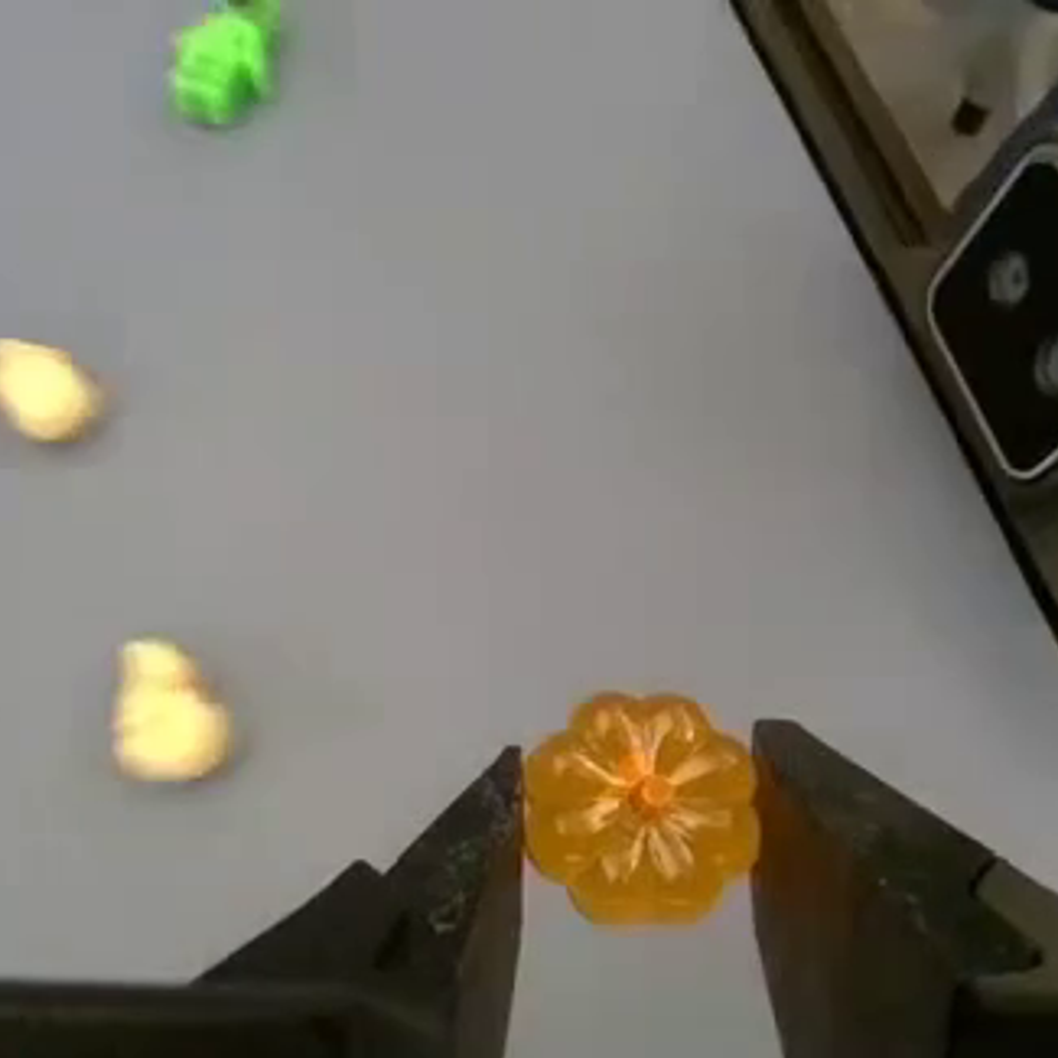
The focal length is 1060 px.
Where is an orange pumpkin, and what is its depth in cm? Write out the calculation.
Position in the image: (642, 808)
Opposite edges: (642, 695), (642, 926)
Size in the image = 926 - 695 = 231 px
Actual size ~ 2.2 cm
Depth = focal length * actual size / size in the image = 1060 * 2.2 / 231 = 10.1 cm
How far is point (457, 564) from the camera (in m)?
0.19
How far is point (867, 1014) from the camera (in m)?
0.07
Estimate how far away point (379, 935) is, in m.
0.06
